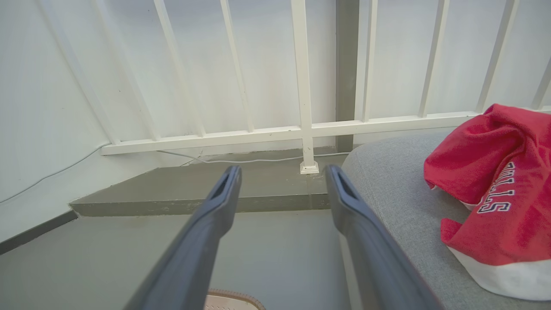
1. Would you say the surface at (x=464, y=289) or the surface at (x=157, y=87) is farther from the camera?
The more distant is the surface at (x=157, y=87).
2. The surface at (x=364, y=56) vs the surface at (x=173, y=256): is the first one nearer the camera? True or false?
false
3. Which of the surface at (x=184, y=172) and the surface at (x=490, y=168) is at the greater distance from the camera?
The surface at (x=184, y=172) is the more distant one.
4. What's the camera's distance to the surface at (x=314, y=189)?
The surface at (x=314, y=189) sits about 726 mm away.
